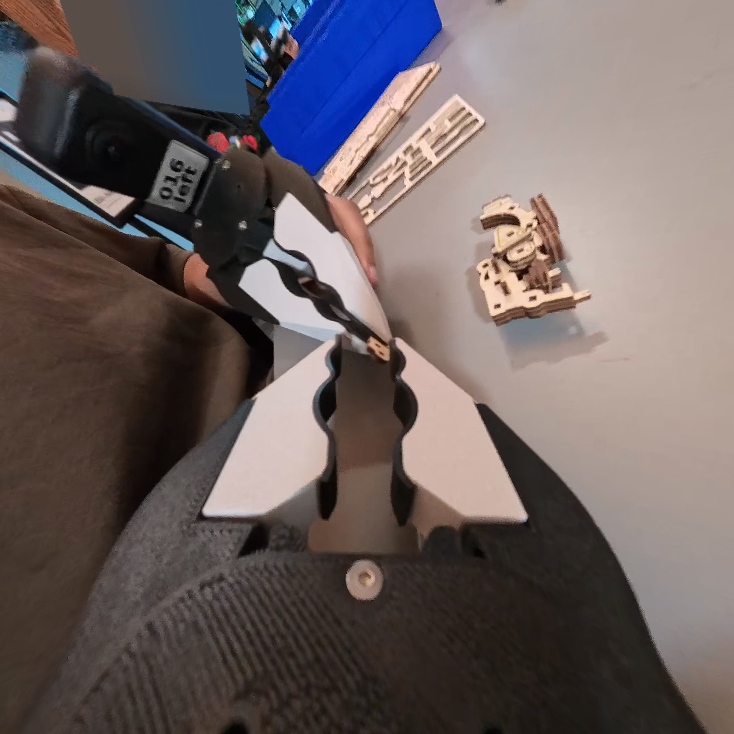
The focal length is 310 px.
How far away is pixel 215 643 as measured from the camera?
0.043 metres

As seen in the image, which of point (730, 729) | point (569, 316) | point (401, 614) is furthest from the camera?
point (569, 316)

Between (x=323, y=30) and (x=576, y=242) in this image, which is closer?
(x=576, y=242)

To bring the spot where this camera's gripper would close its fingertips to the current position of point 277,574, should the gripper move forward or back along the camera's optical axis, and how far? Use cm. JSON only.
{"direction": "back", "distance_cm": 10.2}

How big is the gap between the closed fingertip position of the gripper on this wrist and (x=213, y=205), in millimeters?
138

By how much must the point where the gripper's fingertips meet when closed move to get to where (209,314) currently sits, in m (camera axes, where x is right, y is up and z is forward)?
(-0.164, 0.041, 0.168)

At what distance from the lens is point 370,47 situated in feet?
1.379

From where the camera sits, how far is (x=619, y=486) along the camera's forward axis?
0.109 meters

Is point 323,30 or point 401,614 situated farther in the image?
point 323,30

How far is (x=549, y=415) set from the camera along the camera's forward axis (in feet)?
0.436

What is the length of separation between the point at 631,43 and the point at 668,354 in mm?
218

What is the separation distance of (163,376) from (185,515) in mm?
220

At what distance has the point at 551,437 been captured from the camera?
0.422 feet

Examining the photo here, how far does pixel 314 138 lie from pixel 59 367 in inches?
18.97

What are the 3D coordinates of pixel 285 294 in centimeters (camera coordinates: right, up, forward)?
(-4.6, 4.1, 17.6)

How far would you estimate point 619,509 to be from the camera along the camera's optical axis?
0.347 feet

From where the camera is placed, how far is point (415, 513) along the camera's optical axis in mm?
74

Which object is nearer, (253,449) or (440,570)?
(440,570)

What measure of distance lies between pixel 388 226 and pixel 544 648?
0.995 feet

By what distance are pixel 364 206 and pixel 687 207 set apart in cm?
27.7

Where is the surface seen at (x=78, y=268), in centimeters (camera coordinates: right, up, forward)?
(-23.6, 8.1, 25.3)

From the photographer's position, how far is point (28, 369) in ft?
0.590

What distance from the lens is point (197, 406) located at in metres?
0.254

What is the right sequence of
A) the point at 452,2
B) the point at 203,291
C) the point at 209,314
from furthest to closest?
1. the point at 452,2
2. the point at 203,291
3. the point at 209,314

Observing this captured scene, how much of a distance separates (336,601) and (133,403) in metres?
0.229

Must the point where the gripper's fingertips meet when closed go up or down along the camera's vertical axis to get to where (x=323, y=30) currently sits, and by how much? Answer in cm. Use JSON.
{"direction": "up", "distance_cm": 57.7}

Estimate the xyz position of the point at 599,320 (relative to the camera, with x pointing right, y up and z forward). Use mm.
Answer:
(103, 20, 136)
